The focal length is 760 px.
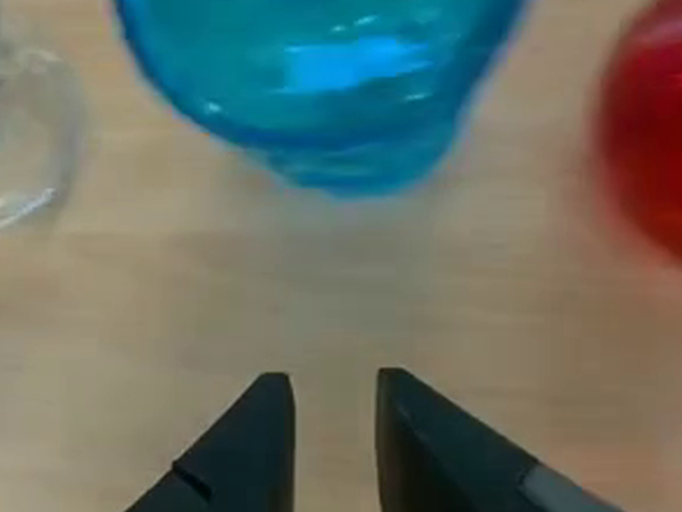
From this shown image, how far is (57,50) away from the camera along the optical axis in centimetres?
21.1

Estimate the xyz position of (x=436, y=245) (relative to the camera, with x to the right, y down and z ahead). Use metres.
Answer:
(0.023, -0.002, 0.190)

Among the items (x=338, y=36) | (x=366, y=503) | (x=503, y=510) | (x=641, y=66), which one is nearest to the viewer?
(x=503, y=510)

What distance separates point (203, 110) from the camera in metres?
0.123

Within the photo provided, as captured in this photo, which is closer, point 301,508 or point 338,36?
point 338,36

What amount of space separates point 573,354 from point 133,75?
5.34 inches

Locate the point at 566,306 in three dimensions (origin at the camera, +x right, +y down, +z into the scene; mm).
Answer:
(53, 12, 185)

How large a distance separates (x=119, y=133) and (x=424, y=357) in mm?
101

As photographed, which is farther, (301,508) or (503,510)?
(301,508)

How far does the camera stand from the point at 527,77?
7.65 inches

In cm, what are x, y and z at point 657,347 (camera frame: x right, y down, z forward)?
(7.2, 2.1, 18.1)

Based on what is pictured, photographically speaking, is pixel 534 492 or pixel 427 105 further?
pixel 427 105

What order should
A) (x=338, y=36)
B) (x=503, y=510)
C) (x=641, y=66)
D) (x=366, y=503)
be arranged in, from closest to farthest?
(x=503, y=510), (x=338, y=36), (x=641, y=66), (x=366, y=503)

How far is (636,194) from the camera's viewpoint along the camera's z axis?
0.169 m

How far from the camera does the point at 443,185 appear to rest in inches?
7.56

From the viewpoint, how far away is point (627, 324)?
0.182 meters

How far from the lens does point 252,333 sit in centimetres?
19.2

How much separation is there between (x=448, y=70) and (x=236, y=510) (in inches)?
3.34

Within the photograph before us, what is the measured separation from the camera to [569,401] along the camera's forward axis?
181 millimetres

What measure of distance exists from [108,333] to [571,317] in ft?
0.382

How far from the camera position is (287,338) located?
0.191m

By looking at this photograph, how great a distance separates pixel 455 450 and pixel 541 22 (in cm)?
14.6

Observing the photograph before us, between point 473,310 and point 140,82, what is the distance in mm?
108
